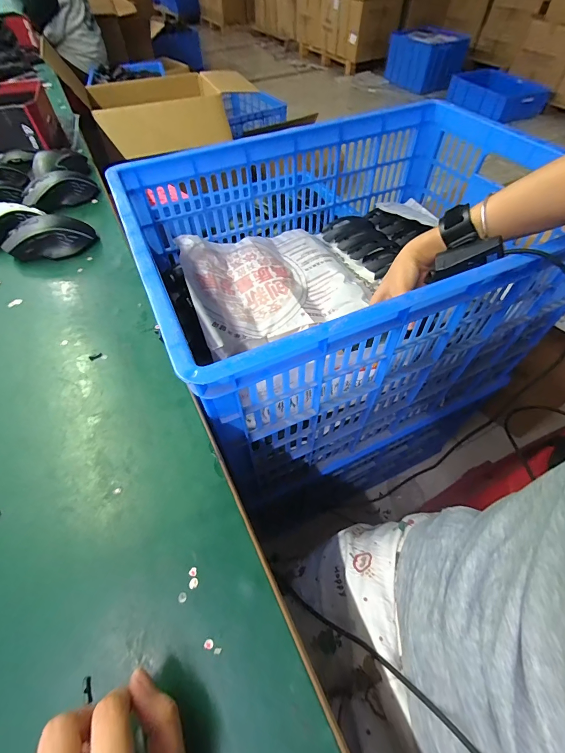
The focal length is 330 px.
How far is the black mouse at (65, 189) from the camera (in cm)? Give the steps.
Opposite edges: (22, 201), (96, 184)
True span ≈ 12.8 cm
Apparent span = √((96 - 22)² + (201 - 184)²) = 76 px
Distance from the camera = focal length × true span / apparent span = 330 × 12.8 / 76 = 55.6 cm
